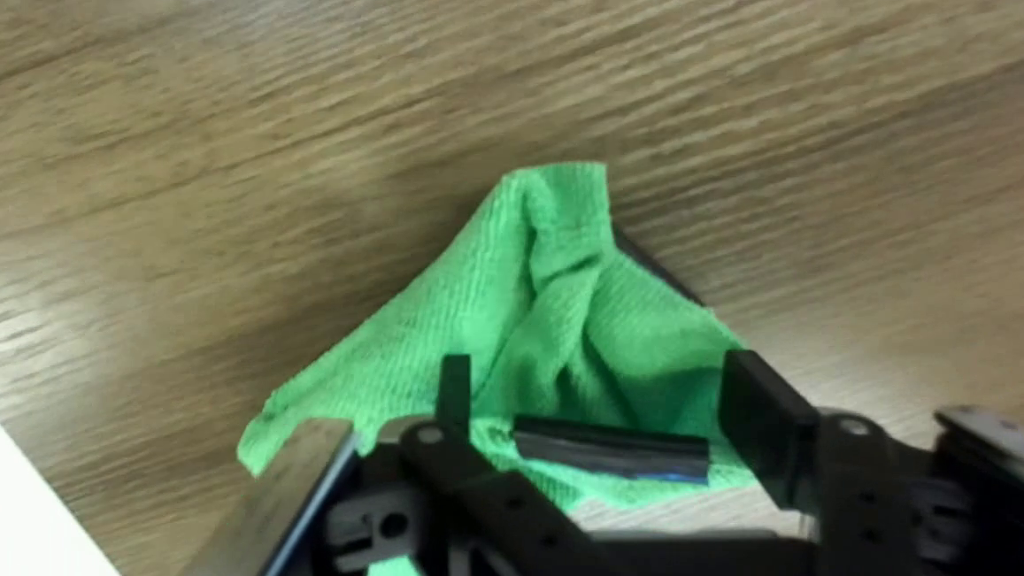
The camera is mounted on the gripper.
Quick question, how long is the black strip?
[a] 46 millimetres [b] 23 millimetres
a

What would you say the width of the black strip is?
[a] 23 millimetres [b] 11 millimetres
b

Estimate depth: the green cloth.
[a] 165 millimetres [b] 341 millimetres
a

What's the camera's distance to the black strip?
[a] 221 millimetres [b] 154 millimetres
b

